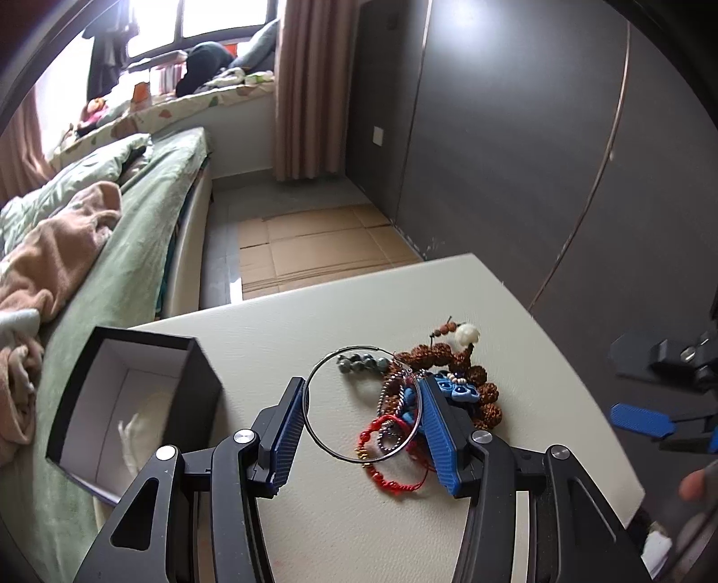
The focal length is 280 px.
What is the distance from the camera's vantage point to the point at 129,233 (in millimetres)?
334

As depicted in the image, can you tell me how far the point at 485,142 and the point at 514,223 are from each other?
0.243 m

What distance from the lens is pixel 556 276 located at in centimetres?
51.9

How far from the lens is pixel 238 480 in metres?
0.054

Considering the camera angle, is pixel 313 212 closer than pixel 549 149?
No

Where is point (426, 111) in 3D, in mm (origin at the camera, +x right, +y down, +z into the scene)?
(229, -706, 769)

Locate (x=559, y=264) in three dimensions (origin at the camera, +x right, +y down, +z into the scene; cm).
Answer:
(45.2, -10.8, 50.4)

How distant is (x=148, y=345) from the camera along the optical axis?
14.8 cm

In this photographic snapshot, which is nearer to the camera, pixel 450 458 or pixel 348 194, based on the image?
pixel 450 458

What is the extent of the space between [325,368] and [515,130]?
696mm

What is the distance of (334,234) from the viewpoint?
3.714 ft

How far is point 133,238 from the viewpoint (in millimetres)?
329

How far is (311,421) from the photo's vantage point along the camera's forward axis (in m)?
0.178

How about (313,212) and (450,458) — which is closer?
(450,458)

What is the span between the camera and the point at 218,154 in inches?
48.57

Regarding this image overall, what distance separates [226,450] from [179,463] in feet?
0.053

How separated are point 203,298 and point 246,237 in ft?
1.245
